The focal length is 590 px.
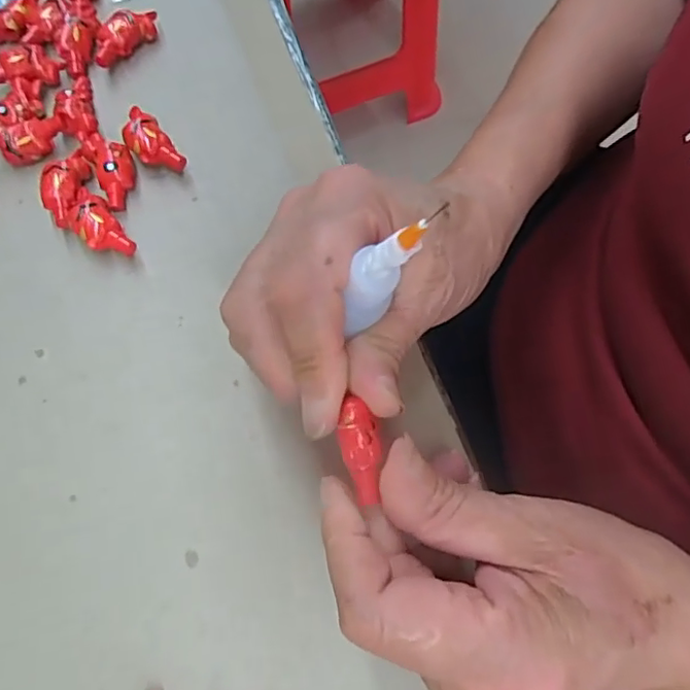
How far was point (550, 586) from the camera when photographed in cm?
16.2

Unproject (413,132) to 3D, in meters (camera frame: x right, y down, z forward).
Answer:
(0.135, -0.423, 1.204)

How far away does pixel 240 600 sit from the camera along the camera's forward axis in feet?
0.708

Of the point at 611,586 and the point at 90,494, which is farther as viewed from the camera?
the point at 90,494

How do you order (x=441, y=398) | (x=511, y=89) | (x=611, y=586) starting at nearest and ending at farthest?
(x=611, y=586)
(x=441, y=398)
(x=511, y=89)

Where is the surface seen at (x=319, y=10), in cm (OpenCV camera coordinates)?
(-5.5, -70.9, 128.2)

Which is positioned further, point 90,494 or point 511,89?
point 511,89

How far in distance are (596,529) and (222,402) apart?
144mm

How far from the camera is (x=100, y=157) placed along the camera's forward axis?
0.865 ft

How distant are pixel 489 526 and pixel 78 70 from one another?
0.275 metres

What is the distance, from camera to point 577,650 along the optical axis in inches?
5.93

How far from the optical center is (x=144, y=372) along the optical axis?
0.800 ft

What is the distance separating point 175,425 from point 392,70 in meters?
0.978

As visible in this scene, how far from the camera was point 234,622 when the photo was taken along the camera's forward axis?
0.213 meters

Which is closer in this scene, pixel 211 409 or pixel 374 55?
pixel 211 409

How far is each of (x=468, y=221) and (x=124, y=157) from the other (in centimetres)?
15.7

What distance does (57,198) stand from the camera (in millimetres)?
257

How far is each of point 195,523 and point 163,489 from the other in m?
0.019

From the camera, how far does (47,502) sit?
0.226m

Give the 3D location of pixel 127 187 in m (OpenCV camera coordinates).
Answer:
(-0.100, -0.072, 0.269)

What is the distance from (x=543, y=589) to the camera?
0.162 m

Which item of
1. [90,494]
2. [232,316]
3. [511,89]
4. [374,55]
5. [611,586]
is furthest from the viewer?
[374,55]

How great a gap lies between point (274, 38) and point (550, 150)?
16.1cm
